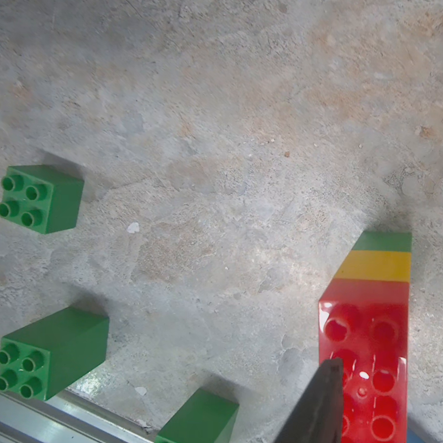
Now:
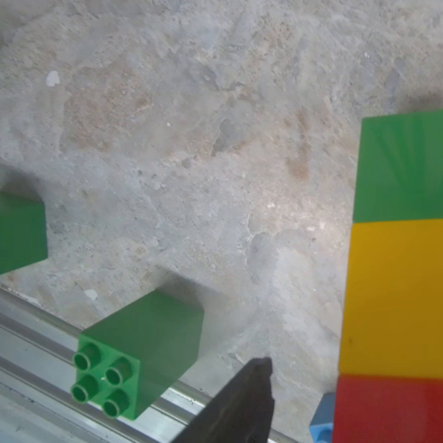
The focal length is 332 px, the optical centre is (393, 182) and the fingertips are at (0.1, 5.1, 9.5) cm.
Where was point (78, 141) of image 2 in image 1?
[148, 274]
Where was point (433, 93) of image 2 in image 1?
[419, 264]
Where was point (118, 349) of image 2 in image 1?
out of view
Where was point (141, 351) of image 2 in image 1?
out of view
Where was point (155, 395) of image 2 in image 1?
out of view
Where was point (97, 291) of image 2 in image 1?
[146, 388]
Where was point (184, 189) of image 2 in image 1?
[233, 314]
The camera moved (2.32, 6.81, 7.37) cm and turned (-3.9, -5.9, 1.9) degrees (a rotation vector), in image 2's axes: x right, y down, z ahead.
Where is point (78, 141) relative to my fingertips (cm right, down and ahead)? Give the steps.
Same point in image 1: (148, 274)
Lens distortion: small
Corrected for the turn = (148, 274) rotated by (3.9, 5.9, -1.9) degrees = (203, 252)
Parallax in x = 203 - 78 = 125 px
Pixels from centre = 203 - 393 = -190 px
Depth = (focal length · move right - pixels from centre · move ahead) / parallax = (332 · 2.32 - (-190) · 7.37) / 125 = (770.24 - (-1400.3)) / 125 = 2170.54 / 125 = 17.4 cm
Right of the camera ≈ -16.6 cm
Down from the camera ≈ -2.0 cm
Offset = (right, down, depth) - fingertips = (-16.6, -2.0, 17.4) - (0.1, 5.1, 9.5) = (-16.7, -7.1, 7.9) cm
Between the fingers? no
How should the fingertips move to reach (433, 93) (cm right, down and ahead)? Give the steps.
Same point in image 1: (419, 264)
Lens distortion: small, but non-square pixels can throw off triangulation
Depth by eye ≈ 13.7 cm
Right of the camera ≈ 1.7 cm
Down from the camera ≈ -3.4 cm
Offset = (right, down, depth) - fingertips = (1.7, -3.4, 13.7) - (0.1, 5.1, 9.5) = (1.6, -8.5, 4.2) cm
Between the fingers? no
